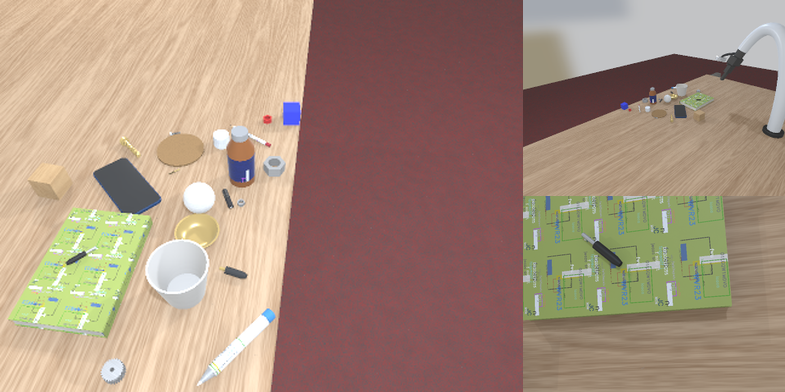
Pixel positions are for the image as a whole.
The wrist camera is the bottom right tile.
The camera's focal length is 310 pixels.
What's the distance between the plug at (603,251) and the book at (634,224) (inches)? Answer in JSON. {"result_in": 1.5}
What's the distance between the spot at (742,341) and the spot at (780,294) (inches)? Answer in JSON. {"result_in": 2.1}
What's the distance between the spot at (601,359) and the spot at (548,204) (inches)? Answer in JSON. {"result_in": 6.6}
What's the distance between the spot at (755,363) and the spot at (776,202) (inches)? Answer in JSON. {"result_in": 5.8}
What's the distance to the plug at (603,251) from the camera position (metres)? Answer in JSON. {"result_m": 0.283}
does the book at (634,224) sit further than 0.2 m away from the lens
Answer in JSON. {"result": true}
